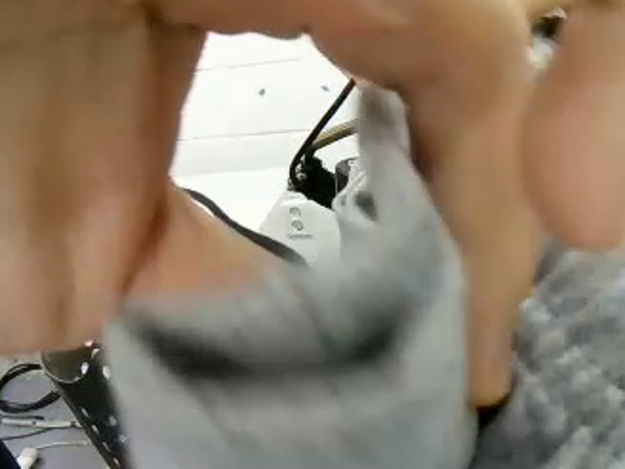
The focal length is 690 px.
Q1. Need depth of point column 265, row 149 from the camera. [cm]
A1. 195.0 centimetres

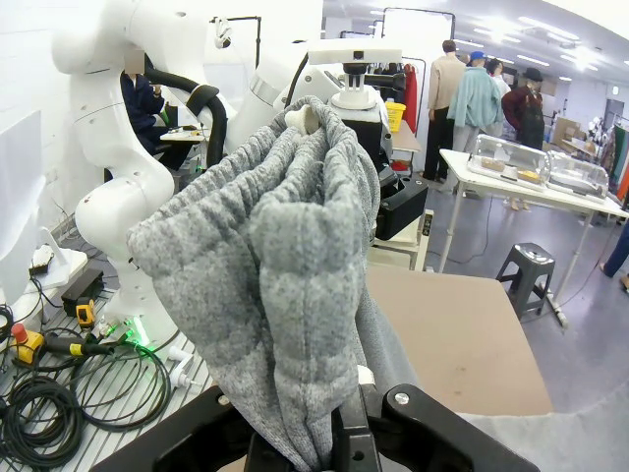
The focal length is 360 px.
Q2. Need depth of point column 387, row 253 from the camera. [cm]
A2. 227.3 centimetres

